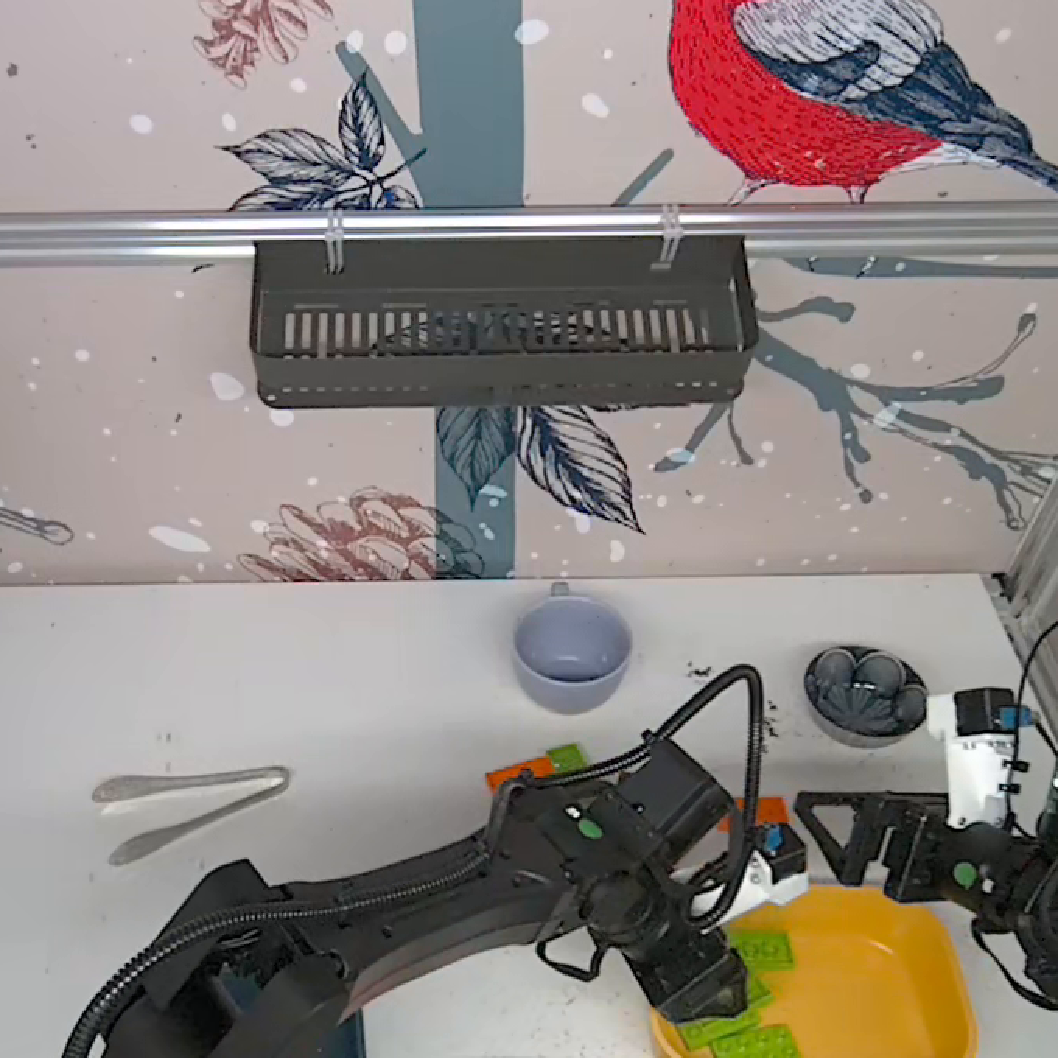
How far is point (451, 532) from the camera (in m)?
1.252
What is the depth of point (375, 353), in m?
1.083
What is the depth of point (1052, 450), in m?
1.160
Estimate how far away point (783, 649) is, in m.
1.180
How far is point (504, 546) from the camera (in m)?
1.272
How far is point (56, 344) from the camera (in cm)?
107.3
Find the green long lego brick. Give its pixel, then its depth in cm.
(774, 1044), 89.8 cm
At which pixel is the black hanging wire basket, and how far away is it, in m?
(361, 325), 1.103 m
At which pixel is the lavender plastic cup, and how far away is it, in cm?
(573, 651), 115.3 cm
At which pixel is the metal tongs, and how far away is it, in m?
(279, 777), 1.086 m
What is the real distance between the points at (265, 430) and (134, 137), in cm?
29.9
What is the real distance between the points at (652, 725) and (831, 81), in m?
0.580
